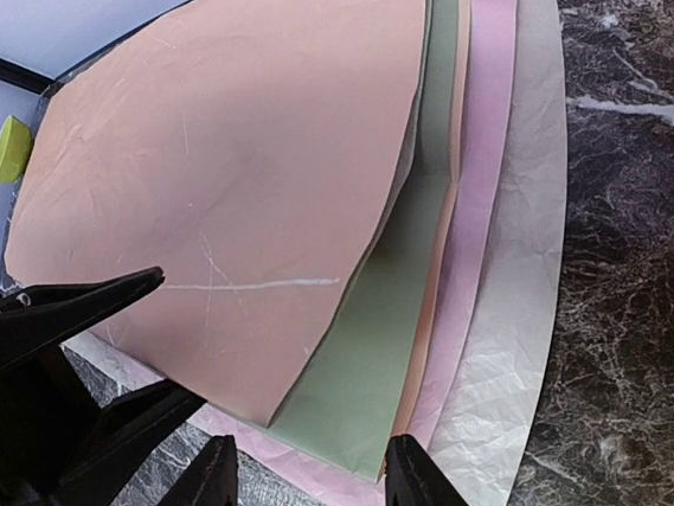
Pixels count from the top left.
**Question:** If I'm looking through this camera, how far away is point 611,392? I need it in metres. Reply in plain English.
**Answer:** Seen from the camera, point 611,392 lies at a depth of 0.125 metres.

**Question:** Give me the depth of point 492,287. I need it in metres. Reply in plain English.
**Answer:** The distance from the camera to point 492,287 comes out to 0.154 metres.

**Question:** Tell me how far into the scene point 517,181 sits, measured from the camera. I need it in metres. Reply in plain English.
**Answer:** The distance from the camera to point 517,181 is 0.154 metres.

